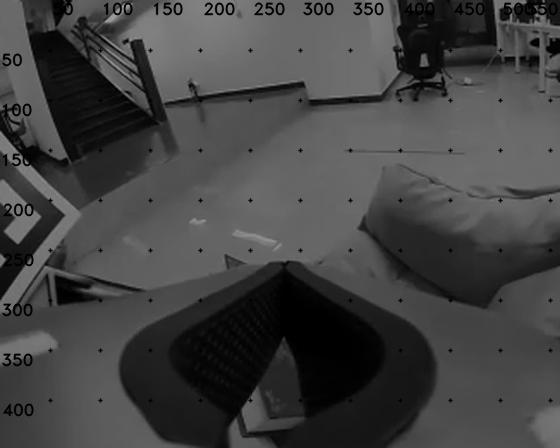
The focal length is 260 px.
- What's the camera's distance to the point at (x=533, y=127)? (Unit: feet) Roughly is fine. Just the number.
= 5
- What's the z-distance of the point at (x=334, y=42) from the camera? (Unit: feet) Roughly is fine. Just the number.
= 9
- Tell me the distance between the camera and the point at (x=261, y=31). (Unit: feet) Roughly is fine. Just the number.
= 10
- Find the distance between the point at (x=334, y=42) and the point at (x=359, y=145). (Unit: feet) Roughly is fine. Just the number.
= 6
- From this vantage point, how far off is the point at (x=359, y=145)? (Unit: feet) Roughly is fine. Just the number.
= 7
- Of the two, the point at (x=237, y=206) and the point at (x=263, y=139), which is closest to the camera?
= point at (x=237, y=206)
